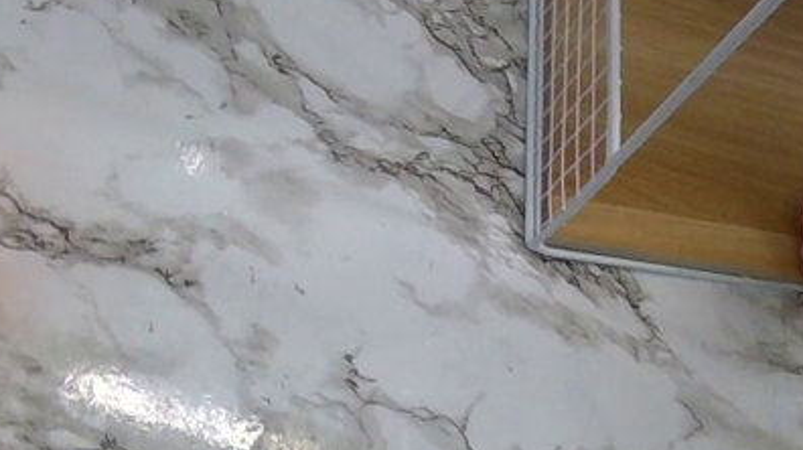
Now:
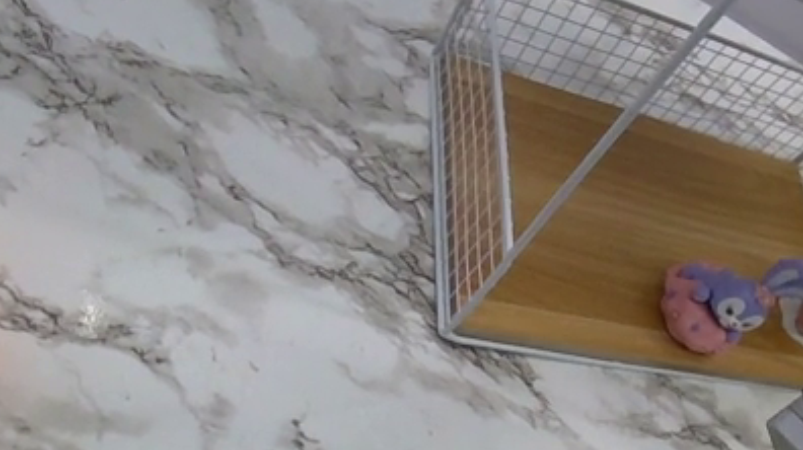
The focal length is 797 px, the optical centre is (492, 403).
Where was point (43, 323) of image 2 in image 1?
[52, 239]
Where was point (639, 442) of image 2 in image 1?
[767, 379]
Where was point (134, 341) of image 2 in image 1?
[159, 260]
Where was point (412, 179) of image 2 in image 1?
[502, 38]
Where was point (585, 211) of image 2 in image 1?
[722, 78]
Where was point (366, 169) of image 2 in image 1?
[443, 26]
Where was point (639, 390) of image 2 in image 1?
[773, 312]
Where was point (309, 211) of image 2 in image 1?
[370, 86]
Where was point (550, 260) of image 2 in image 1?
[672, 146]
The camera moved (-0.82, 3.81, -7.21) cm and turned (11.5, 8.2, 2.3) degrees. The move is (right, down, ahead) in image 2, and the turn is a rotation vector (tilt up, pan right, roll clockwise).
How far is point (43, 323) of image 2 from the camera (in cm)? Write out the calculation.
Same point in image 1: (52, 239)
Lens distortion: small
Corrected for the turn = (52, 239) rotated by (-11.5, -8.2, -2.3) degrees = (-104, 415)
Shift in x = -104 - 43 = -147 px
Pixels from centre = -104 - 492 = -596 px
Depth = (focal length * move right - pixels from centre * move ahead) / shift = (797 * (-0.82) - (-596) * (-7.21)) / (-147) = (-653.54 - 4297.16) / (-147) = -4950.7 / (-147) = 33.7 cm
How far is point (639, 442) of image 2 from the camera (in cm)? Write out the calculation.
Same point in image 1: (767, 379)
Lens distortion: small
Corrected for the turn = (767, 379) rotated by (-11.5, -8.2, -2.3) degrees = (649, 530)
Shift in y = 530 - 442 = 88 px
Pixels from centre = 530 - 403 = 127 px
Depth = (focal length * move down - pixels from centre * move ahead) / shift = (797 * 3.81 - 127 * (-7.21)) / 88 = (3036.57 - (-915.67)) / 88 = 3952.24 / 88 = 44.9 cm
